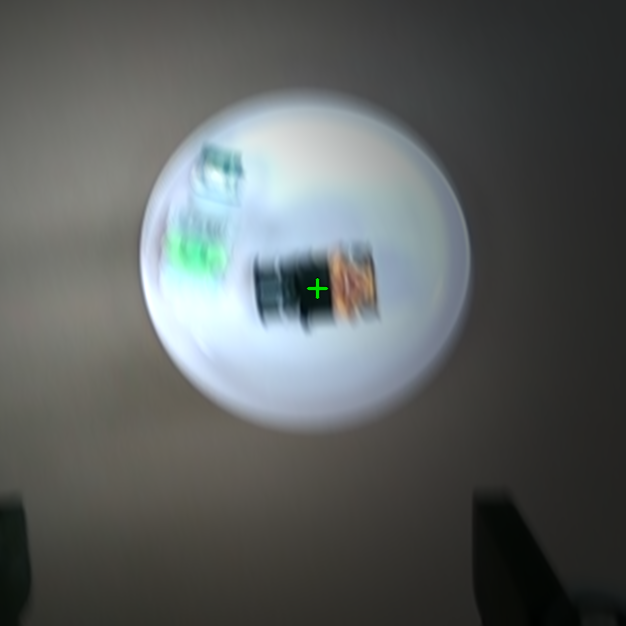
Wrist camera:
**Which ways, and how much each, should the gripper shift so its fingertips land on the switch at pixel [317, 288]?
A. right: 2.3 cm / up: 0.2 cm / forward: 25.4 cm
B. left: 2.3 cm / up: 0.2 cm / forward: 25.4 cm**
A

